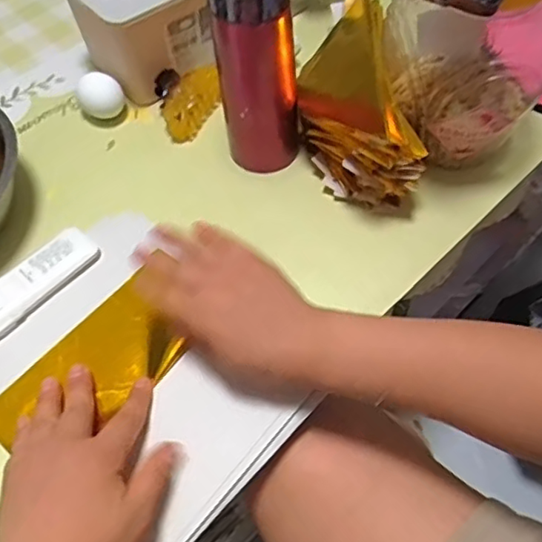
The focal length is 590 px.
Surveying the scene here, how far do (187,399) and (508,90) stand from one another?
1.333 feet

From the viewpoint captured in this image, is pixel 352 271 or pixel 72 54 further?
pixel 72 54

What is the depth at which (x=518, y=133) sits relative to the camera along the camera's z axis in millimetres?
559

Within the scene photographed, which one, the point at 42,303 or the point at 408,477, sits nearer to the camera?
the point at 408,477

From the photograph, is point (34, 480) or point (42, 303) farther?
point (42, 303)

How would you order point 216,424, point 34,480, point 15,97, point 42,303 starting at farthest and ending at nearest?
1. point 15,97
2. point 42,303
3. point 216,424
4. point 34,480

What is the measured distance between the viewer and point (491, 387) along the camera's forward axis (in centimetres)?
35.5

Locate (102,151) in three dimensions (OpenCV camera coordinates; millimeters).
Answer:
(-166, -119, 598)

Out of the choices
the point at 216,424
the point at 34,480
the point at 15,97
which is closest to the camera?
the point at 34,480

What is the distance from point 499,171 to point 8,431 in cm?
47.0

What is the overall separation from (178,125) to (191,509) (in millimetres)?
360

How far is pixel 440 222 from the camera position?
53.0 cm

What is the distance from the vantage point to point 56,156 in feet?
1.955

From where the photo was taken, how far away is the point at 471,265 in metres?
0.995

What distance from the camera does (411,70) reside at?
0.550 m

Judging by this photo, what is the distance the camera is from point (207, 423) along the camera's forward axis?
1.428ft

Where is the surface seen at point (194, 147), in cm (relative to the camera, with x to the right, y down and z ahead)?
(-7.5, -12.2, 58.8)

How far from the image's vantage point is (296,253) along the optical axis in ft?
1.807

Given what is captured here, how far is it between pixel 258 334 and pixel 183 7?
13.60 inches

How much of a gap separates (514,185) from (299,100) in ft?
0.726

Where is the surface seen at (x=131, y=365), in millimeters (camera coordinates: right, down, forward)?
(-109, 74, 471)

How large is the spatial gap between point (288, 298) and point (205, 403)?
0.102 metres

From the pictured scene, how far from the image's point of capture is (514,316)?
2.635ft
